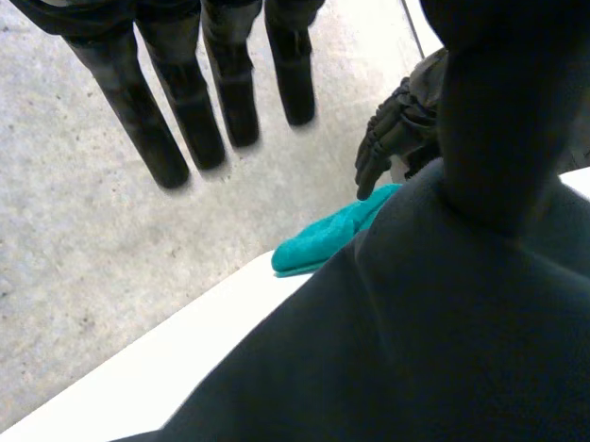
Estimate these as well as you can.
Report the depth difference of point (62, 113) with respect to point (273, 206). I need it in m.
About -0.366 metres
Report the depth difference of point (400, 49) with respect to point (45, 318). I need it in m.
About 1.582 metres
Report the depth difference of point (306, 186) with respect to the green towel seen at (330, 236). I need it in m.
About 0.609 metres
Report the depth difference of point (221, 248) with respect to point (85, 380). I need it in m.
About 0.290 metres
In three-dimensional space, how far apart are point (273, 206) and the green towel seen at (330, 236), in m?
About 0.489 metres
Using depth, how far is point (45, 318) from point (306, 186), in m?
About 0.764 metres
